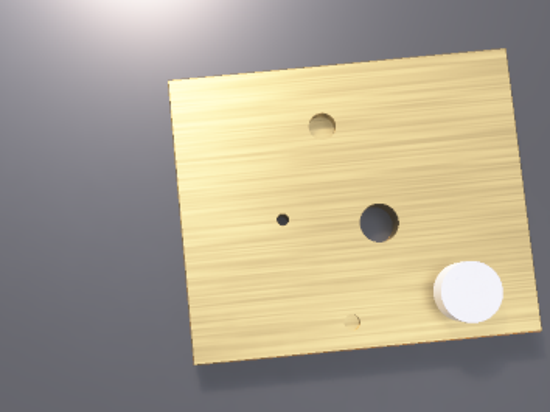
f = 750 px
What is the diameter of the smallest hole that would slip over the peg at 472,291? 23 mm
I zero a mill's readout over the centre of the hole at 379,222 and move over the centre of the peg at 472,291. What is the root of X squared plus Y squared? 42 mm
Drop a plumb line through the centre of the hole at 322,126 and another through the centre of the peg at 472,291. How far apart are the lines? 84 mm
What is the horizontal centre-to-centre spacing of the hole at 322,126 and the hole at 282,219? 40 mm
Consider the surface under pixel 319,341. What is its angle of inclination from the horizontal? 0 deg
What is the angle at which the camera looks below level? 83 deg
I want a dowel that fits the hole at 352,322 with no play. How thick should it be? 6 mm
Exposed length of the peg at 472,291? 12 mm
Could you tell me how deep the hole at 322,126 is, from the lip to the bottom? 6 mm
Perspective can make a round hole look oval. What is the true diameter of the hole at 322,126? 11 mm
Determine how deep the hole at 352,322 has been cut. 4 mm
